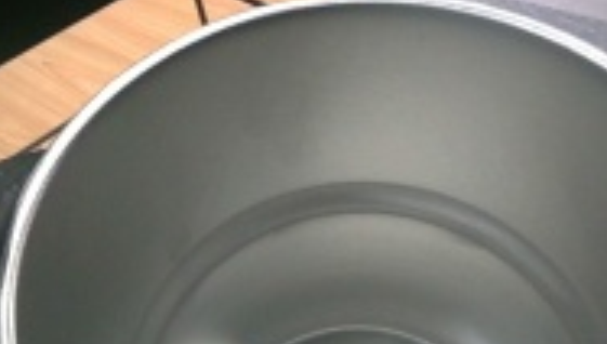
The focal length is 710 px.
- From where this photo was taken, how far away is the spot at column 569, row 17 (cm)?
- 179.7 cm
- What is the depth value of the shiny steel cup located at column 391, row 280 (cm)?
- 11.7 cm
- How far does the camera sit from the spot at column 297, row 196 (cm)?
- 11.0 cm
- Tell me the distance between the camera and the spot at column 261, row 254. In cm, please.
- 11.2 cm
